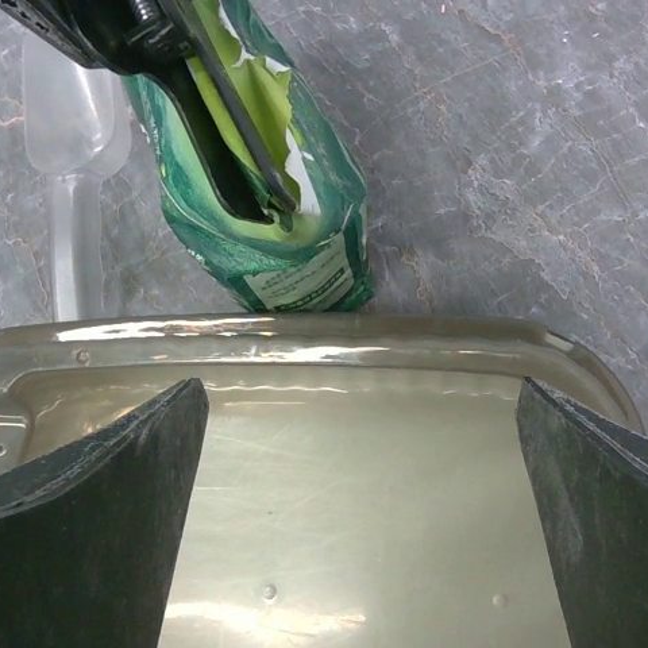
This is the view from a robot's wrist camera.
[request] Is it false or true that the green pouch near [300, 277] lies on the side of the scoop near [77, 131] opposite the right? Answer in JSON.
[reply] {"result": "false"}
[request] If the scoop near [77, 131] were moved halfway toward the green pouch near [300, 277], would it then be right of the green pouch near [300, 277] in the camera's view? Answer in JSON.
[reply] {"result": "no"}
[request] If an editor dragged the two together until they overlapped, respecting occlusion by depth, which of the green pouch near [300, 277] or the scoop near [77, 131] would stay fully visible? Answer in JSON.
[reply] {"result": "the green pouch"}
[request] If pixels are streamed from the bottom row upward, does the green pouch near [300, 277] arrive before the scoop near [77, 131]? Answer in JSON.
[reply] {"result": "yes"}
